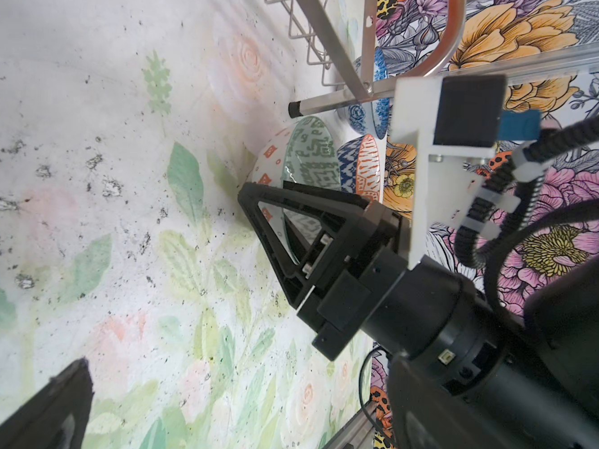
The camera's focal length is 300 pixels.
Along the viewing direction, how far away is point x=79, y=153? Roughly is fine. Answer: 0.13 m.
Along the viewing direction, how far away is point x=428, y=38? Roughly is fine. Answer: 0.70 m.
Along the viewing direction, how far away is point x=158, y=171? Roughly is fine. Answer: 0.17 m.
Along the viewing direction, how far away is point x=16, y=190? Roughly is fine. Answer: 0.11 m.
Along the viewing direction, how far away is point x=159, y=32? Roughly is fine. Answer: 0.17 m.
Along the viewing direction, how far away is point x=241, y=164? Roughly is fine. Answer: 0.25 m.
